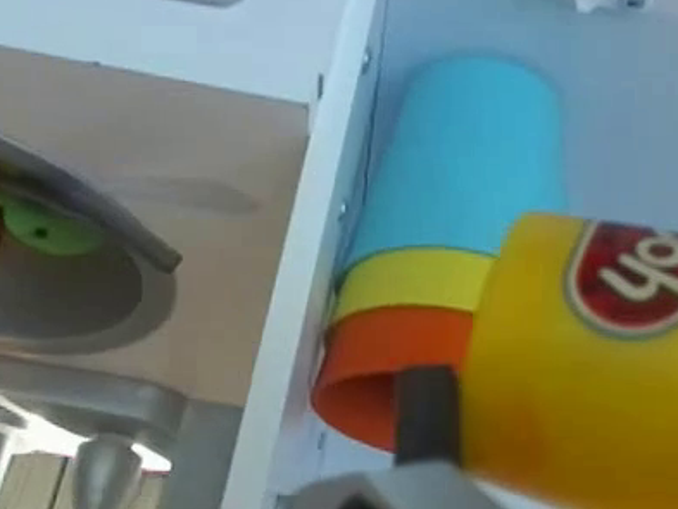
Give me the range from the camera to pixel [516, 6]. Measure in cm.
40 centimetres
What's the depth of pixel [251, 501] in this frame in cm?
28 centimetres
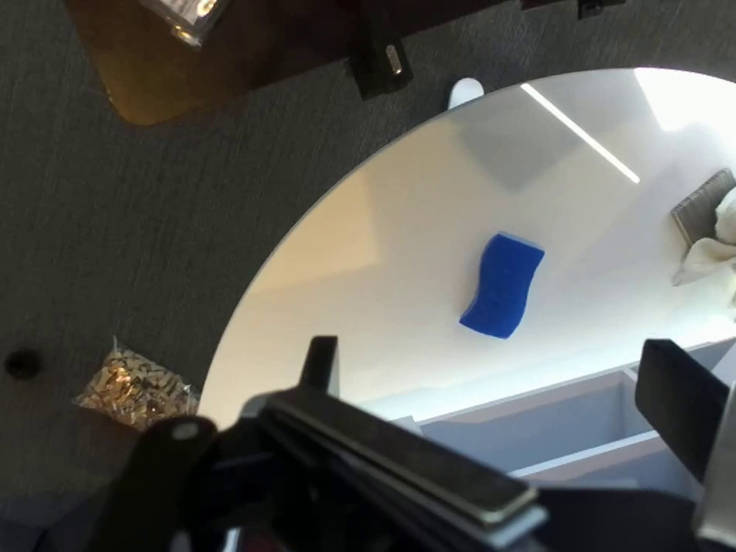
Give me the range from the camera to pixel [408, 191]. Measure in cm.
61 centimetres
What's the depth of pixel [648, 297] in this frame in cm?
68 centimetres
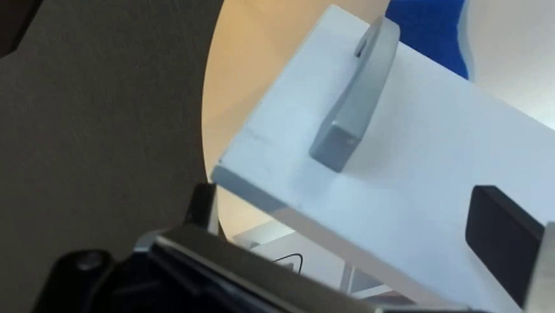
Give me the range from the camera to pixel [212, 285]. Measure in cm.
9 centimetres
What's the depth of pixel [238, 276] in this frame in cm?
9 centimetres
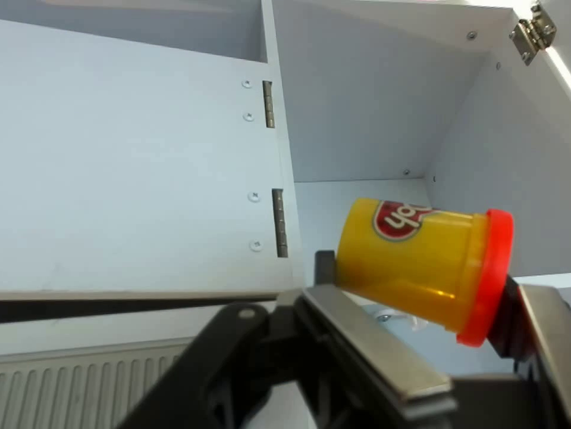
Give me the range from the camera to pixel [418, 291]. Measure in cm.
14 centimetres
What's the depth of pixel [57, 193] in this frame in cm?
23 centimetres
